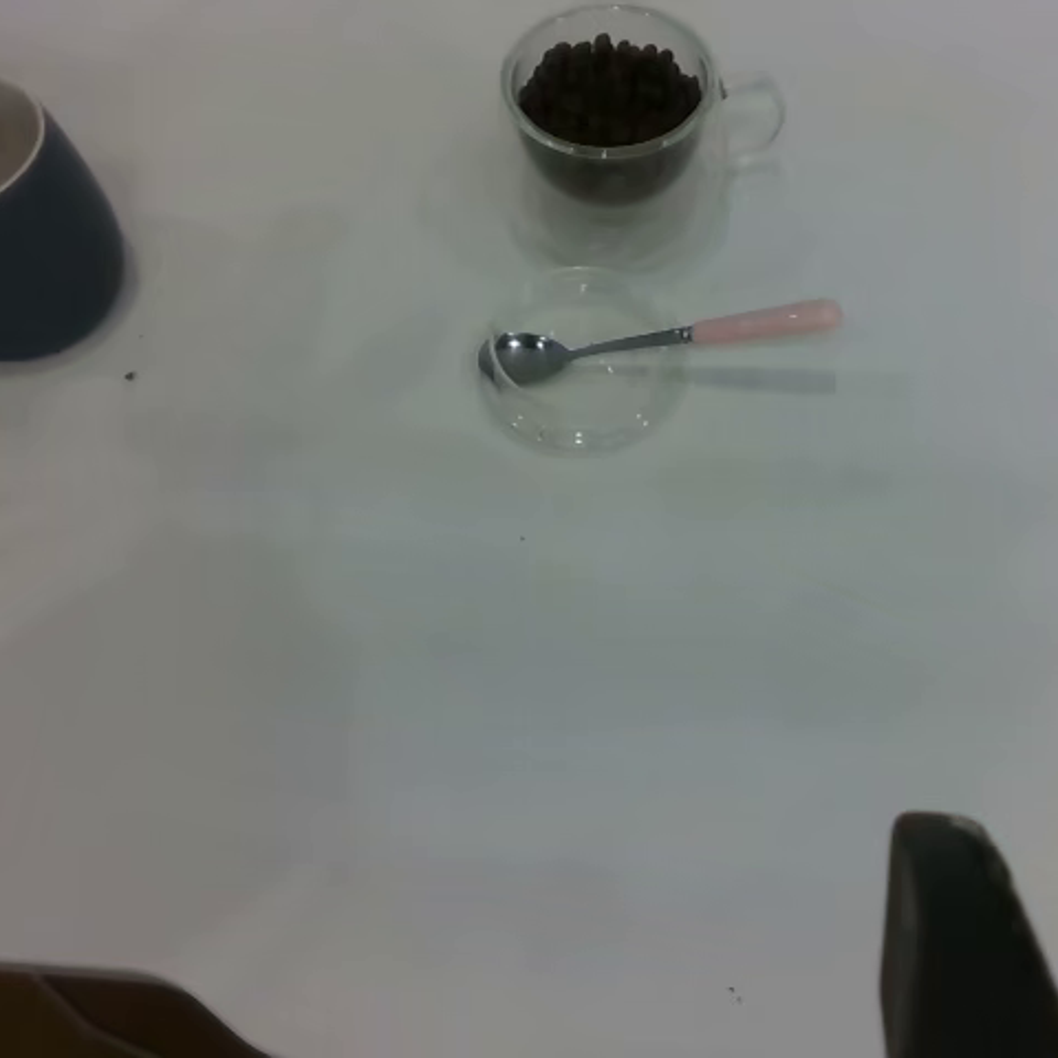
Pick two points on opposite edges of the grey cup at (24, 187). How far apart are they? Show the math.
True span ≈ 10.7 cm
Endpoints: (24, 91), (24, 362)
Span in pixels = 362 - 91 = 271 px
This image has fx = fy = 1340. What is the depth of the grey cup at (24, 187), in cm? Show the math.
Depth = focal length · true span / span in pixels = 1340 · 10.7 / 271 = 52.9 cm
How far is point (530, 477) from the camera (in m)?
0.540
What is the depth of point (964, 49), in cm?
65.0
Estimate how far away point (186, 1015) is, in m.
0.446
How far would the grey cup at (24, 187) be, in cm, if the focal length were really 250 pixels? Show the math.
Depth = focal length · true span / span in pixels = 250 · 10.7 / 271 = 9.9 cm
